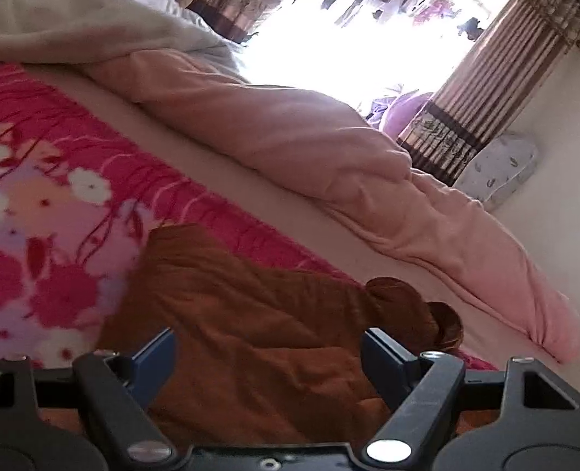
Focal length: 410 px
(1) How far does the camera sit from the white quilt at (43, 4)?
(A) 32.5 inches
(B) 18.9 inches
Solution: (B) 18.9 inches
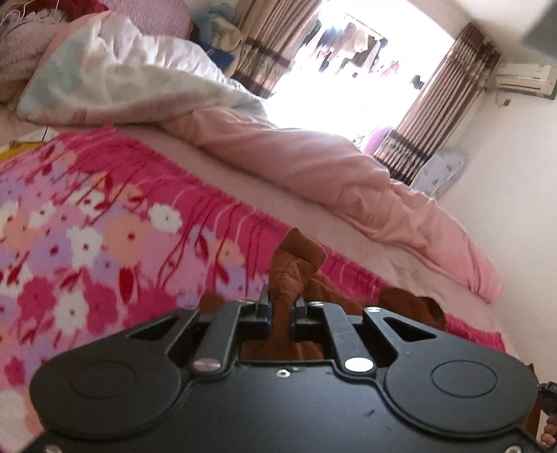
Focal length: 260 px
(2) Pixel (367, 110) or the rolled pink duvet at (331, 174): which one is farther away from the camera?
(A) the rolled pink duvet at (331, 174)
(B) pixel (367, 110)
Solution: (B) pixel (367, 110)
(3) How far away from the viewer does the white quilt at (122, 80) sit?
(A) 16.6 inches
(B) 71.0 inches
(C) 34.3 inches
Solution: (A) 16.6 inches
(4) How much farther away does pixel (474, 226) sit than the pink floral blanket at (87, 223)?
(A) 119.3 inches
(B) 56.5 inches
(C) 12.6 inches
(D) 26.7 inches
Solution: (B) 56.5 inches
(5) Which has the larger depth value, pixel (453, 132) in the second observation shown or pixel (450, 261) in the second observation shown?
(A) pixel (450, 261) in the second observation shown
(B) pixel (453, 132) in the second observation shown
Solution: (B) pixel (453, 132) in the second observation shown
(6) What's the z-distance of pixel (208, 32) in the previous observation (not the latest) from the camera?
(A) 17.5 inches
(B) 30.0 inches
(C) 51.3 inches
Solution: (B) 30.0 inches
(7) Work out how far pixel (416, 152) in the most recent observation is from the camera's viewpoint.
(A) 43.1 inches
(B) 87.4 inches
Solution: (B) 87.4 inches
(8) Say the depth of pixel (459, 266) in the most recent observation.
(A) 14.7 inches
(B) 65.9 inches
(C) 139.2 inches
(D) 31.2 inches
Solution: (D) 31.2 inches
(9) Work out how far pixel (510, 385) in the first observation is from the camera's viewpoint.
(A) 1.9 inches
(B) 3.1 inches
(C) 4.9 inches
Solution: (B) 3.1 inches
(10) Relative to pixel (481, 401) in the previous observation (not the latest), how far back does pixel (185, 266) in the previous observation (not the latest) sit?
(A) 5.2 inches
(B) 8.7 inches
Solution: (B) 8.7 inches
